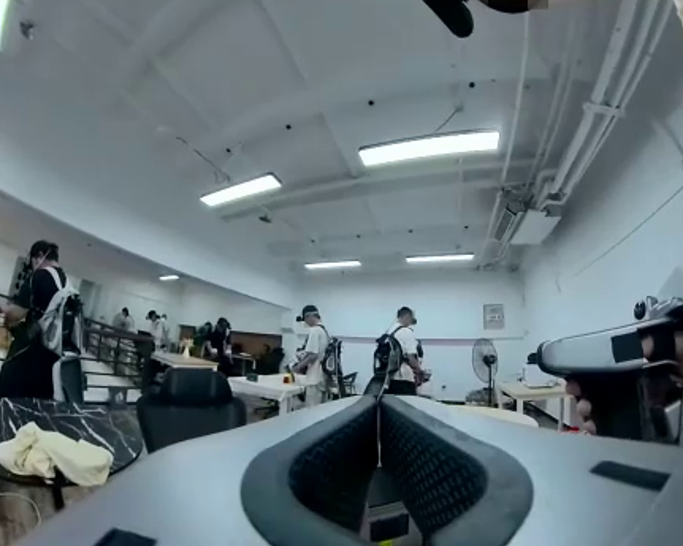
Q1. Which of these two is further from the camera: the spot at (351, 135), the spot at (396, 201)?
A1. the spot at (396, 201)

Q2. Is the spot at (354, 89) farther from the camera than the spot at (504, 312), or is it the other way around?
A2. the spot at (504, 312)

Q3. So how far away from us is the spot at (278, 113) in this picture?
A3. about 2.87 m

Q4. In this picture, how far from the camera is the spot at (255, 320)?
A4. about 6.96 m

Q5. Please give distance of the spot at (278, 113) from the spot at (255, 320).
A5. about 5.65 m

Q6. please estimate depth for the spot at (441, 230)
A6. about 4.80 m

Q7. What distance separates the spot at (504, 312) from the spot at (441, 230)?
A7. about 2.82 m

